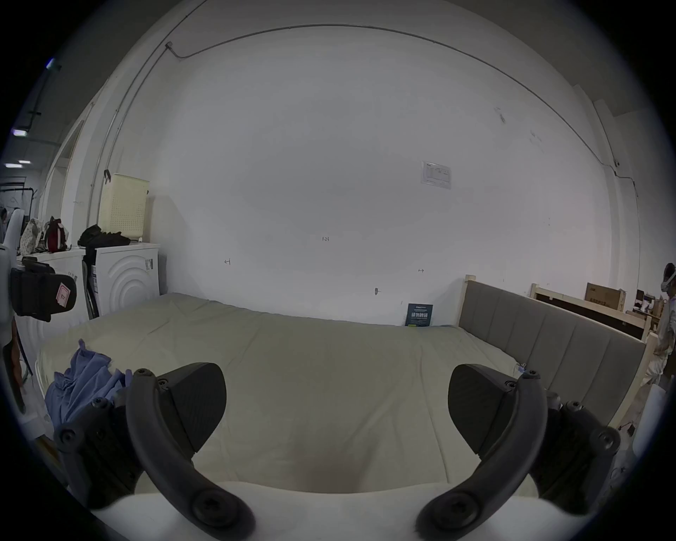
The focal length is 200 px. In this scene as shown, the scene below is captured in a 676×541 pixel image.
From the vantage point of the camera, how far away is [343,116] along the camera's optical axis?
108.2 cm

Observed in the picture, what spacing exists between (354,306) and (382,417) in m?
0.806

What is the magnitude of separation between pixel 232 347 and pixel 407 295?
1010mm

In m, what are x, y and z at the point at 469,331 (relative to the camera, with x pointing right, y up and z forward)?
(0.763, -0.351, 0.964)

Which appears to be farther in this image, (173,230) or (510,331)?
(173,230)

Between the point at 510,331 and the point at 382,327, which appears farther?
the point at 382,327

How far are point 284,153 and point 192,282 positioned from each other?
1108mm

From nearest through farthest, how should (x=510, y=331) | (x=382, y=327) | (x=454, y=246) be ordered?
(x=510, y=331) → (x=382, y=327) → (x=454, y=246)

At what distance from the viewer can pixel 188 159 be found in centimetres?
111.3

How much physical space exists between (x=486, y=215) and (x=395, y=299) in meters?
0.916

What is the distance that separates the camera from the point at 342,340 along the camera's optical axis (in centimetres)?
87.1

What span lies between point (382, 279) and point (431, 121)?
1199 mm

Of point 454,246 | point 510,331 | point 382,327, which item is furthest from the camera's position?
point 454,246

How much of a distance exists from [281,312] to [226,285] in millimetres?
426

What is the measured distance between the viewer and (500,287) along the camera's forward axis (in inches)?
47.10

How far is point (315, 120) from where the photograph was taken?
1.086m

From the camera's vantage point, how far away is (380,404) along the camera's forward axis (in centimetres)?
47.8

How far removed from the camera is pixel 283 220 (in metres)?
1.165

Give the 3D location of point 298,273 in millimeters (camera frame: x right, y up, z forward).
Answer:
(-239, -14, 1194)

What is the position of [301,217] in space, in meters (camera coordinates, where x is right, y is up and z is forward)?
(-0.219, 0.321, 1.163)

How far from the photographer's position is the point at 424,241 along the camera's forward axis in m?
1.171

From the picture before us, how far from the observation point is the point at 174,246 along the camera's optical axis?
1.190 m
